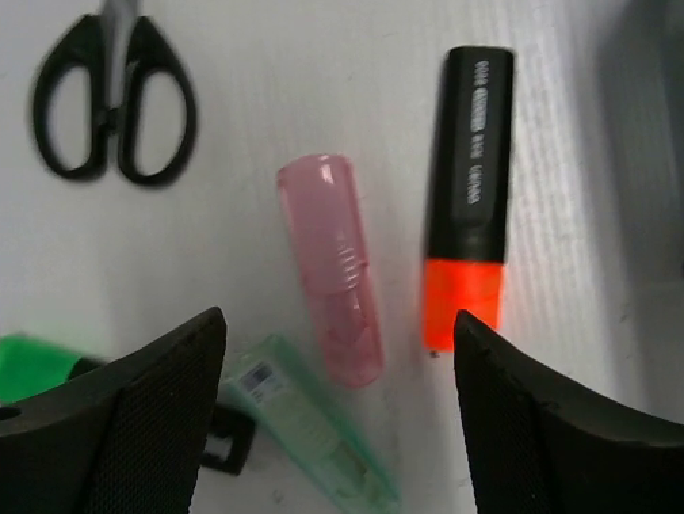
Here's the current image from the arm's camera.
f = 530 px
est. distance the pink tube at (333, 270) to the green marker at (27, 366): 12.3 cm
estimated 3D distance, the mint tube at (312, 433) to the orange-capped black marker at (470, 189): 10.5 cm
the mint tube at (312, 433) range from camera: 19.5 cm
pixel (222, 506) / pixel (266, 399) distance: 5.7 cm
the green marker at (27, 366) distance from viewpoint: 20.4 cm
